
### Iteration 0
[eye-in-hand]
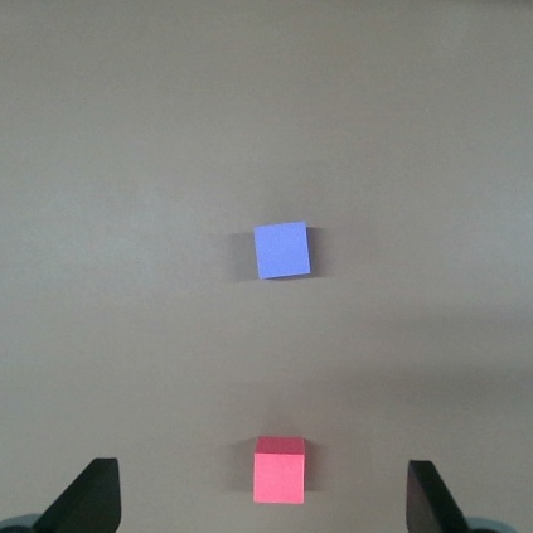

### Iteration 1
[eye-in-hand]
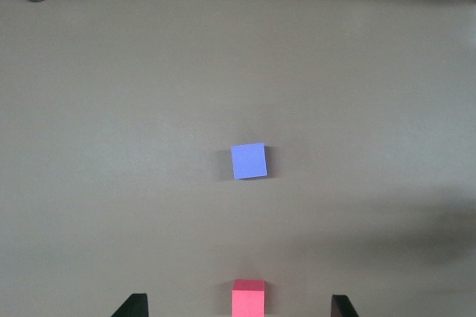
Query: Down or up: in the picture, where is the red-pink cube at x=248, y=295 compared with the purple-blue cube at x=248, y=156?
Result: down
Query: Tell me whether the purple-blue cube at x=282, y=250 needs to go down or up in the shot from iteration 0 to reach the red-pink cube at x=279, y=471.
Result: down
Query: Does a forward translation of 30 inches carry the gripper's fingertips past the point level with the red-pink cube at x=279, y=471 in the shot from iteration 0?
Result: Yes.
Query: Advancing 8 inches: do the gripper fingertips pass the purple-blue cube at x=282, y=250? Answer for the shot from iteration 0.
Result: No.
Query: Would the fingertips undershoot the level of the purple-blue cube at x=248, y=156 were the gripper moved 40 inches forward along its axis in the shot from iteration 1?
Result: No.
